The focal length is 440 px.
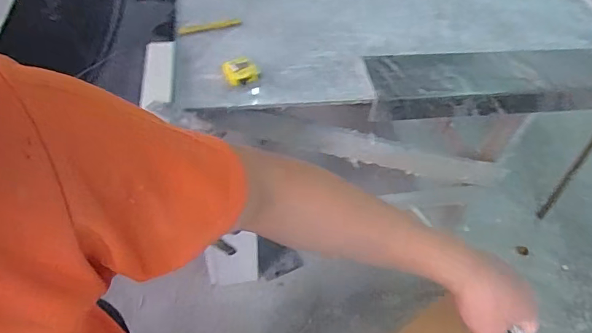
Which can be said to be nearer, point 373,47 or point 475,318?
point 475,318

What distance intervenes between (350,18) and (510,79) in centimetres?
38.2

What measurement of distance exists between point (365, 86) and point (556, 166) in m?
1.547

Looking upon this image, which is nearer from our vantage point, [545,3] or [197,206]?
[197,206]

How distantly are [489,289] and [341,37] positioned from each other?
0.702 meters

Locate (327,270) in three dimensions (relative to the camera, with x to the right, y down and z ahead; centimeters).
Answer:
(11.2, 37.6, 159.0)

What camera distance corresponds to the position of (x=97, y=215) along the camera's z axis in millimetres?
216

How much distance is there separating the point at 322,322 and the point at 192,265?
1.624 ft

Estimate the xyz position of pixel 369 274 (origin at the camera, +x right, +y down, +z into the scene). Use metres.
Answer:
(0.260, 0.385, 1.561)

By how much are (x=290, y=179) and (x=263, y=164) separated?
0.090 feet

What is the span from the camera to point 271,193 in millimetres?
404

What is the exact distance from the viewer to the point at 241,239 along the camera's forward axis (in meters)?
1.590

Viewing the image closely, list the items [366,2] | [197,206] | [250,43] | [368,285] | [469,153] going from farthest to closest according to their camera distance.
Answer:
[368,285] → [469,153] → [366,2] → [250,43] → [197,206]

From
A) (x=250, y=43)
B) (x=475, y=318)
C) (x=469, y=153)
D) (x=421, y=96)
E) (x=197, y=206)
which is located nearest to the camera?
(x=197, y=206)

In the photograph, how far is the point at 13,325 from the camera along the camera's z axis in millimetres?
203

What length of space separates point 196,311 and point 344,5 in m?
1.088

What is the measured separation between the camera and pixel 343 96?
0.869 m

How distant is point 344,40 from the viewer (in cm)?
99.4

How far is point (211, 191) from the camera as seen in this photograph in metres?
0.320

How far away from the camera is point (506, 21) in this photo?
3.671 ft

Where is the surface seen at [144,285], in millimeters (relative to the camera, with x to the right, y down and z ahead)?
(-517, 406, 1497)

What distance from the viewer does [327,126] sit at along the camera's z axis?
1.151 m

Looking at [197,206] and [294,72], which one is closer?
[197,206]
